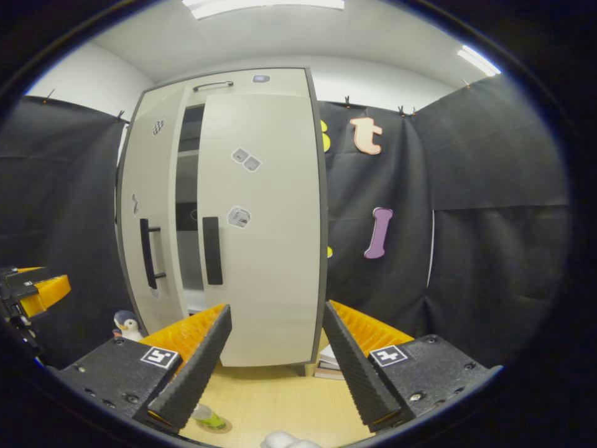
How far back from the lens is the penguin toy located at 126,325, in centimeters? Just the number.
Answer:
39.4
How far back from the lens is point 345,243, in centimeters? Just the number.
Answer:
99.2
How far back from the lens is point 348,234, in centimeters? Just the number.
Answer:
99.1
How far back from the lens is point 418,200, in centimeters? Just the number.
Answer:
98.6
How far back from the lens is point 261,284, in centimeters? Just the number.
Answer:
40.8
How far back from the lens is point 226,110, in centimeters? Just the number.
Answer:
37.7
